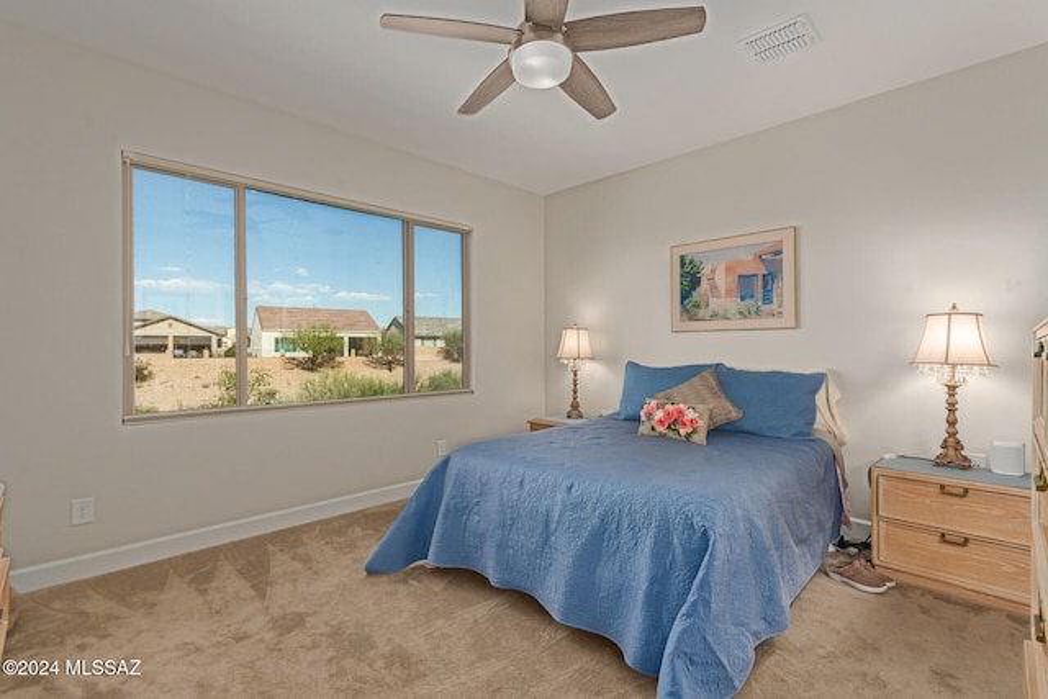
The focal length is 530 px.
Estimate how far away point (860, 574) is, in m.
2.54
